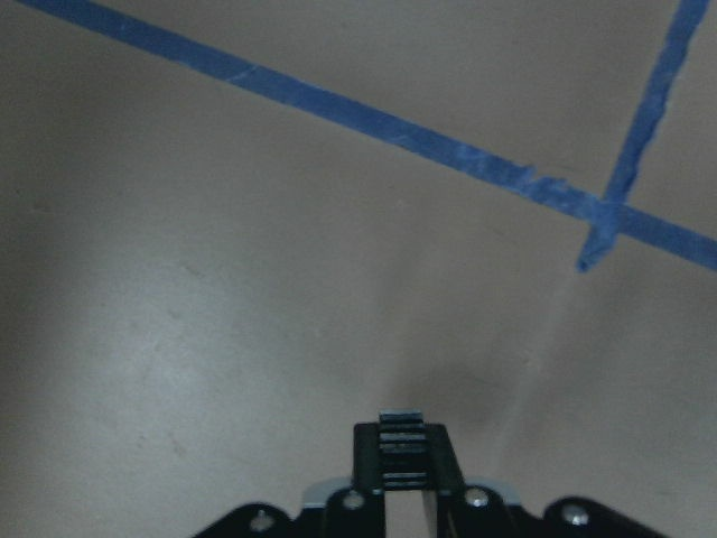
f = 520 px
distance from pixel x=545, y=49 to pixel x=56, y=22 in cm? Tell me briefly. Looks like 17.8 centimeters.
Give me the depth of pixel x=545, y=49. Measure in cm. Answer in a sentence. I'd say 18.4 centimeters.
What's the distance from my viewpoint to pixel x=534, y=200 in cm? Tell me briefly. Approximately 18.4 centimeters.
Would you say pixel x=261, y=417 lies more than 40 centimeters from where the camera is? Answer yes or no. No
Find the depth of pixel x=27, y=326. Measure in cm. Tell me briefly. Depth: 18.9 centimeters.
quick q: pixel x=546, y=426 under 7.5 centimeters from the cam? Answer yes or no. No
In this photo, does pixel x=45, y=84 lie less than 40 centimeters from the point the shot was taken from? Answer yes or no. Yes
